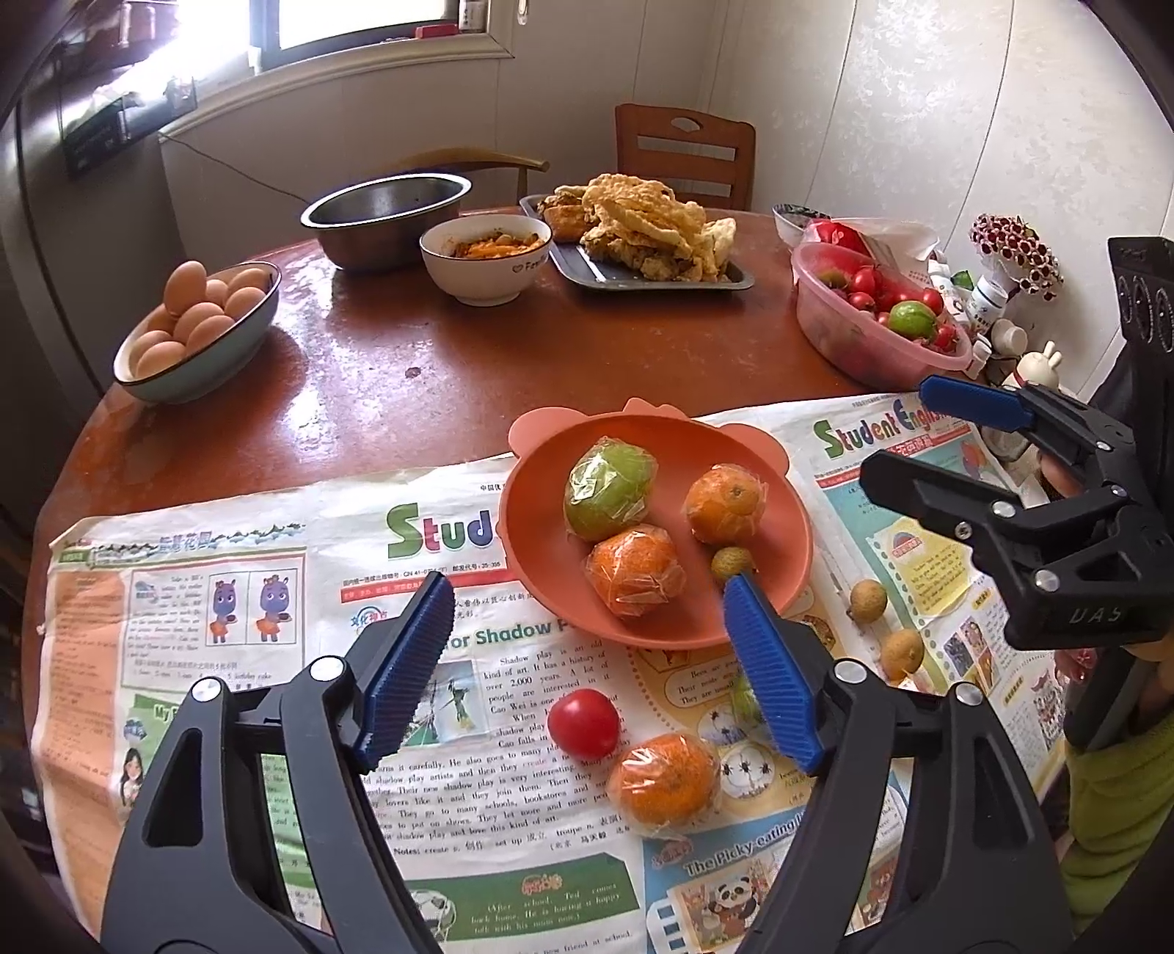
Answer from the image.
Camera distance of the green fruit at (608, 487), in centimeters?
20.3 centimeters

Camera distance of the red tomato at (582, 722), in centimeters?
15.2 centimeters

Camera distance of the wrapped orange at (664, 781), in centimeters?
13.1 centimeters

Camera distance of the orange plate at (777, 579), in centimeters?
20.8 centimeters

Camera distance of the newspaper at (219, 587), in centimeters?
18.0 centimeters

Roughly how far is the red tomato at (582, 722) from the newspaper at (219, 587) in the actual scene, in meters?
0.202 meters

